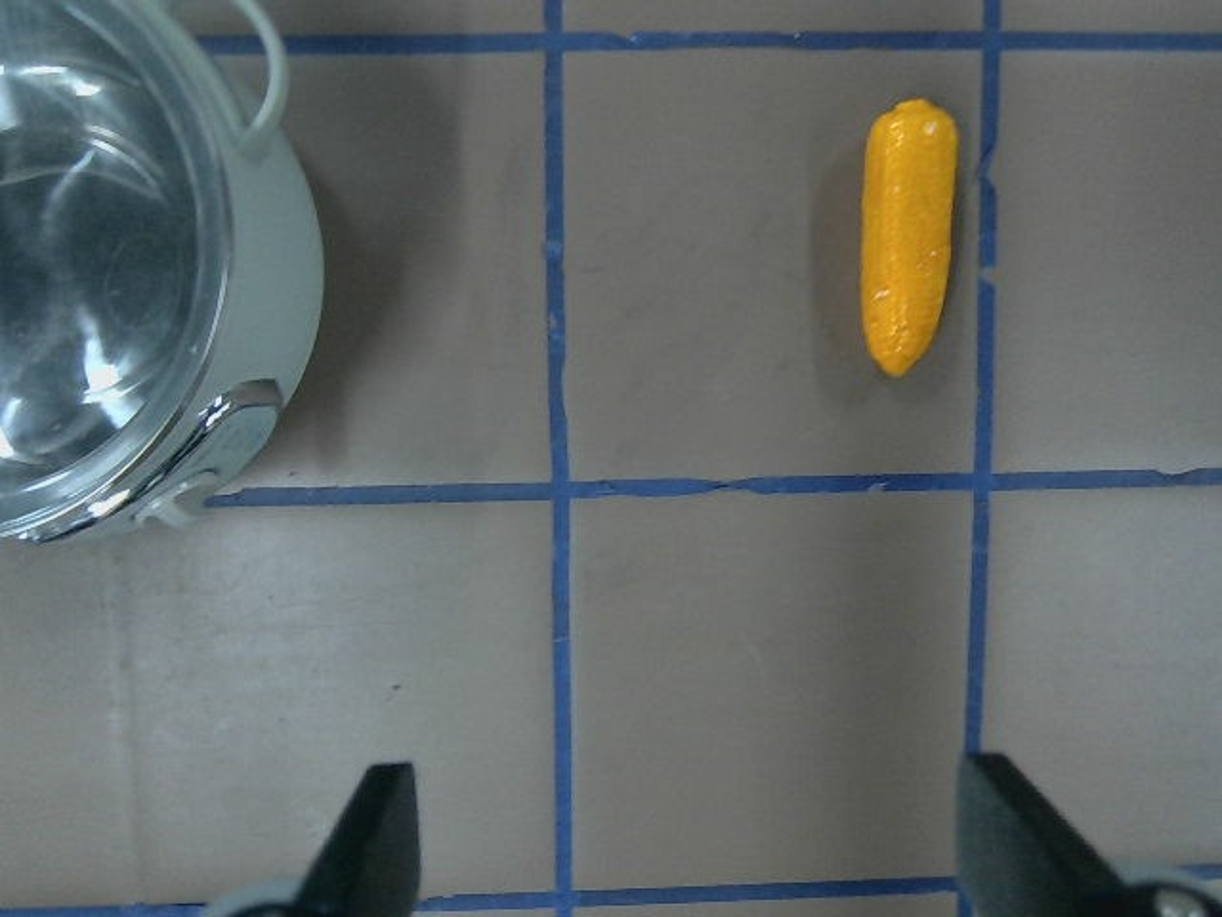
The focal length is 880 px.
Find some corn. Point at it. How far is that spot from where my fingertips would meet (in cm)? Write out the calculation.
Where the fingertips would meet: pixel (682, 784), depth ≈ 16.0 cm
Corn: pixel (913, 138), depth ≈ 44.1 cm
Forward = object depth - fingertip depth = 44.1 - 16.0 = 28.1 cm
Right of the fingertips ≈ 13.5 cm
Down from the fingertips ≈ -21.7 cm
Total distance = sqrt(forward^2 + right^2 + down^2) = sqrt(28.1^2 + 13.5^2 + (-21.7)^2) = 38.0 cm
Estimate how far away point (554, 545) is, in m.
0.490
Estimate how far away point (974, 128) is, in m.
0.476
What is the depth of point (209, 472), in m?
0.391
